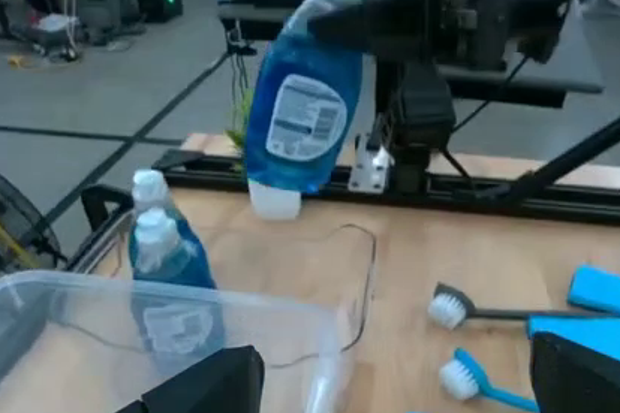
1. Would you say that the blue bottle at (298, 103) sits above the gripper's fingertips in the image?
yes
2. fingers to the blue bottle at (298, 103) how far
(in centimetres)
26.0 cm
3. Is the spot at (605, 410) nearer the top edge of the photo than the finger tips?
no
